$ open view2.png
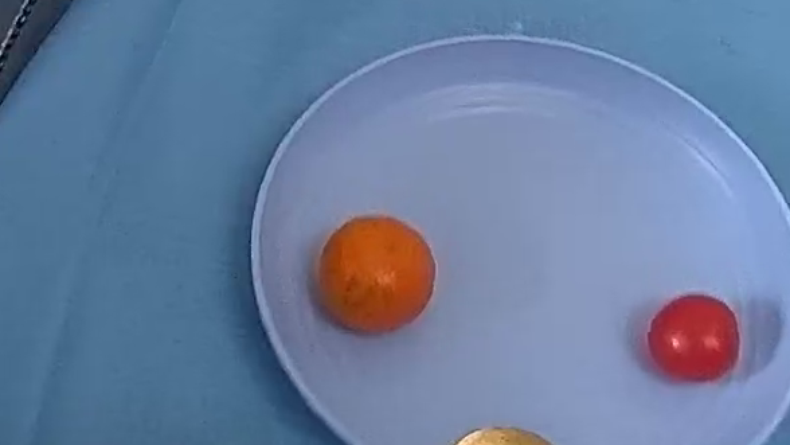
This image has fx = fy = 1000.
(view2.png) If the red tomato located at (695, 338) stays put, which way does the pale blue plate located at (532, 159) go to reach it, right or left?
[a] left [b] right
b
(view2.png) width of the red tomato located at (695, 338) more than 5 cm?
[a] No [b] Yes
a
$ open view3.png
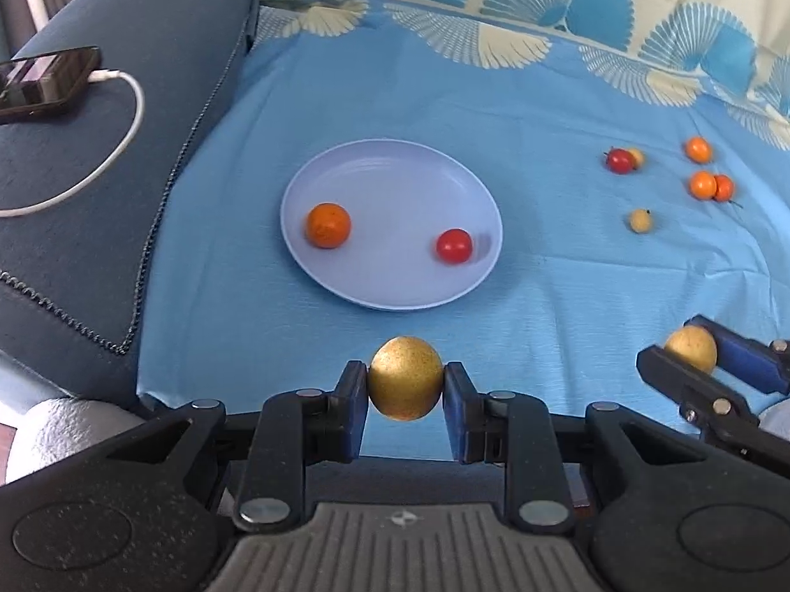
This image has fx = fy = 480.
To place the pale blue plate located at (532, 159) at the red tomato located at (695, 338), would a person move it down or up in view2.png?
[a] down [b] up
a
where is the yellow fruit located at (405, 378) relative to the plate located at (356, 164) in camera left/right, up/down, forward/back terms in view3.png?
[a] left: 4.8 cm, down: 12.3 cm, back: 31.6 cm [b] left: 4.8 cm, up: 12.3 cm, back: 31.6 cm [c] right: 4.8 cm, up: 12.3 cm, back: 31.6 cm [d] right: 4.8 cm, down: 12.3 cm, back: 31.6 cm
d
